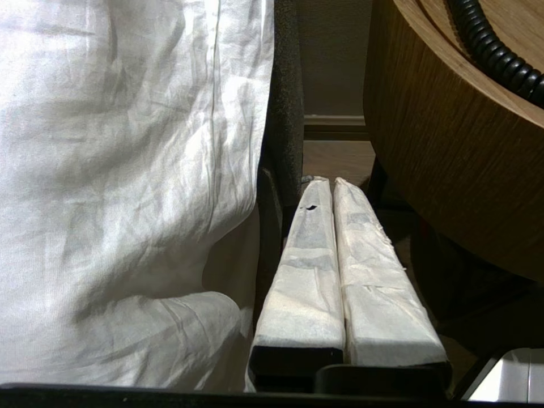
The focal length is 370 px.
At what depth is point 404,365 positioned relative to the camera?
6.3 centimetres

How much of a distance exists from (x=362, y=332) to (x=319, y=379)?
17 mm

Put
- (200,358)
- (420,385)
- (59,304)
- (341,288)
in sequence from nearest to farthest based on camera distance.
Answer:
(420,385)
(341,288)
(59,304)
(200,358)

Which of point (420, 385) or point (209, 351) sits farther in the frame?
point (209, 351)

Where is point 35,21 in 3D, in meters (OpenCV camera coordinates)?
(-0.098, -0.076, 0.160)

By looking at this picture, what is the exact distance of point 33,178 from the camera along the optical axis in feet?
0.497

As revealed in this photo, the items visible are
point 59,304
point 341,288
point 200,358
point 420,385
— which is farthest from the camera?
point 200,358

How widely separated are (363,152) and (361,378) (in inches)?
40.56

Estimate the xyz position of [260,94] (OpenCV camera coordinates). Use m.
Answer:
(-0.006, -0.067, 0.228)

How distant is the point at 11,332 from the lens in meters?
0.144

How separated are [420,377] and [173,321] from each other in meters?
0.162

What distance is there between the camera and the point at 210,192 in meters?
0.209

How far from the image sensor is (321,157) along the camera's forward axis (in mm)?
1045

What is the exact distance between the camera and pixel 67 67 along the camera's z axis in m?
0.164

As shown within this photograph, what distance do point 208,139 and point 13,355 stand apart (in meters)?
0.131

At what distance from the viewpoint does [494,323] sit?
2.312 ft

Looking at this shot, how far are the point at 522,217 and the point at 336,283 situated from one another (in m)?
0.227

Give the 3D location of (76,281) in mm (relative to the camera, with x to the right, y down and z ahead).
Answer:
(-79, 32, 154)

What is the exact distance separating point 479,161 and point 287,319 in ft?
0.709

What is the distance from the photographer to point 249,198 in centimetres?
23.0

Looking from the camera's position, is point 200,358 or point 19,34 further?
point 200,358

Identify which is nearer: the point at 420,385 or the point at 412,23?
the point at 420,385

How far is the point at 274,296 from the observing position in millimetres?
84
